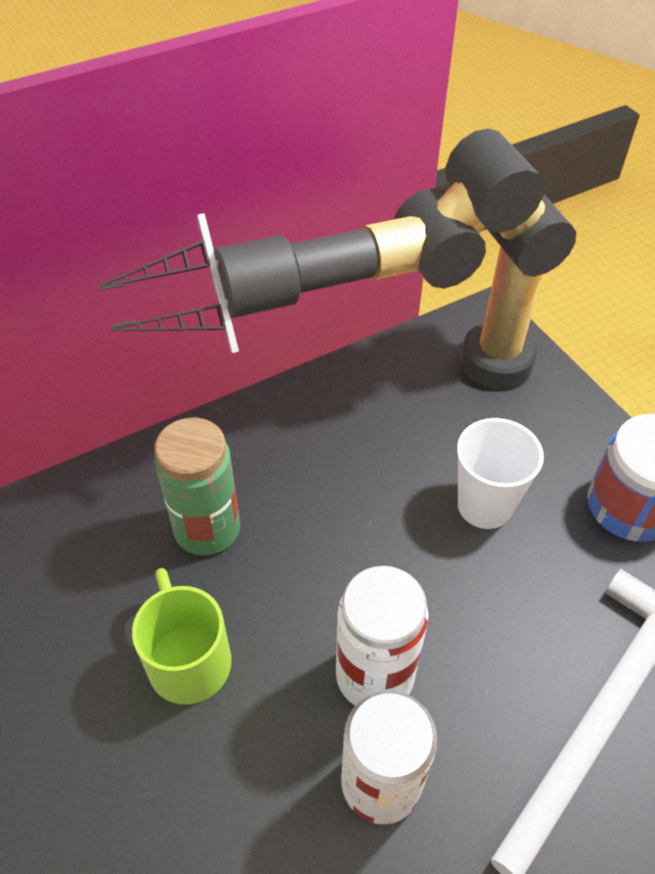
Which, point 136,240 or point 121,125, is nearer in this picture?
point 121,125

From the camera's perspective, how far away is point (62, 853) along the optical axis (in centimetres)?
64.6

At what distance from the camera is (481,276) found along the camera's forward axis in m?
2.19

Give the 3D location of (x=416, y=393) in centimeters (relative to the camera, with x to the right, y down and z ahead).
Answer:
(10.2, -4.9, 94.0)

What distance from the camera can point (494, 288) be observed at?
2.843ft

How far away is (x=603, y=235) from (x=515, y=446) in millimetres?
1696

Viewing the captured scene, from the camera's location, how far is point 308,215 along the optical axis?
103.2cm

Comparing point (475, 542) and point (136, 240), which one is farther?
point (136, 240)

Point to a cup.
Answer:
(496, 463)

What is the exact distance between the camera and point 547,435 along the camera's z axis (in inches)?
35.58

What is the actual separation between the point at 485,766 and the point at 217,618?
257 millimetres

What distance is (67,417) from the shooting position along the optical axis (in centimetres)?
106.8

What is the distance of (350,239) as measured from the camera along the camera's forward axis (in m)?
0.73

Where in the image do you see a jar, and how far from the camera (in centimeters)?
(198, 485), 71.2 centimeters

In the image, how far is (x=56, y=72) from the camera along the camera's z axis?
764 millimetres

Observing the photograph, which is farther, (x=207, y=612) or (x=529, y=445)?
(x=529, y=445)

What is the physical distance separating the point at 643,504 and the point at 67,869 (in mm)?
582

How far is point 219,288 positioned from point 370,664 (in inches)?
13.26

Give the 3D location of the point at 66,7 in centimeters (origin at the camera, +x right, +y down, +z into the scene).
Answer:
(-98.7, -162.6, 311.2)
